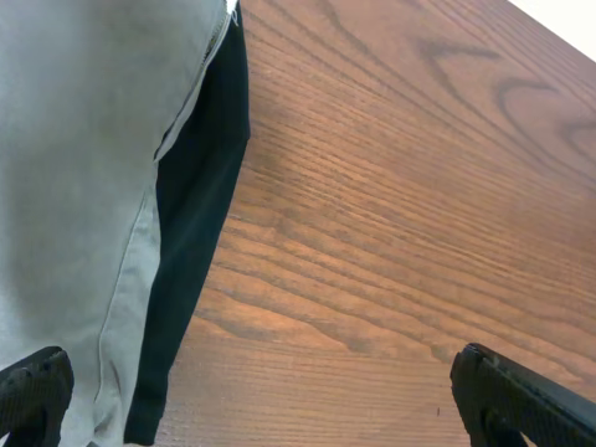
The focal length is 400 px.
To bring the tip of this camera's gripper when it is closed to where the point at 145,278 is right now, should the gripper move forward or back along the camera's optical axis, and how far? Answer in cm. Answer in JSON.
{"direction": "forward", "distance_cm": 9.5}

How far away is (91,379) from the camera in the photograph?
0.17m

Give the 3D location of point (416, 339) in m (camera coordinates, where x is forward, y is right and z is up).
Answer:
(0.313, 0.089, -0.088)

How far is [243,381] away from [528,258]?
29.3 cm

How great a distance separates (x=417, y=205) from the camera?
0.33 metres

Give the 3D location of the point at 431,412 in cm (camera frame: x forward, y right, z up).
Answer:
(31.3, 10.1, -14.4)

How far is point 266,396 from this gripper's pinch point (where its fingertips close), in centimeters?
16.9

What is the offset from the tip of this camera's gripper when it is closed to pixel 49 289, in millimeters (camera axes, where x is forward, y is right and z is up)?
(69, -98, 5)

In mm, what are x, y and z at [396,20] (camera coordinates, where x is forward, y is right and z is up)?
(333, 79, 165)

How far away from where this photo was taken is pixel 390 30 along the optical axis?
32.9 centimetres

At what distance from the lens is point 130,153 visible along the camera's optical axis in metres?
0.18

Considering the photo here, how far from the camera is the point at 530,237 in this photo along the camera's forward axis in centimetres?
39.4

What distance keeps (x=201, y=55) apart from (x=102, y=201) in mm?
97

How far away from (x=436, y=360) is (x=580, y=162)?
28.8 cm

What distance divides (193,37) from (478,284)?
293 mm

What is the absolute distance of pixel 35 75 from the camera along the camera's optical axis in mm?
175

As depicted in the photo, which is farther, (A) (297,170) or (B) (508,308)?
(B) (508,308)

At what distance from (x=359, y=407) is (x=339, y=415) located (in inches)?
0.66

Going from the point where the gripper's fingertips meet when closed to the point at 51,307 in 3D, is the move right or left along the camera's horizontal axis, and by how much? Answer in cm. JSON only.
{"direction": "left", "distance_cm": 9.7}

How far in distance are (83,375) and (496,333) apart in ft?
1.07

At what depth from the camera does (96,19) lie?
187 millimetres

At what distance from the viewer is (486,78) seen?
1.258ft

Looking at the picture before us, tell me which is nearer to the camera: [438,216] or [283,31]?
[283,31]

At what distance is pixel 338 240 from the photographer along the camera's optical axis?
28.5 centimetres

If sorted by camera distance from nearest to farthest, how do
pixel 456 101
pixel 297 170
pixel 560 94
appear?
pixel 297 170
pixel 456 101
pixel 560 94

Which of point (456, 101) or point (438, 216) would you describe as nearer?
point (438, 216)

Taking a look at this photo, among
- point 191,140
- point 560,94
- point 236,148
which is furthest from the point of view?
point 560,94
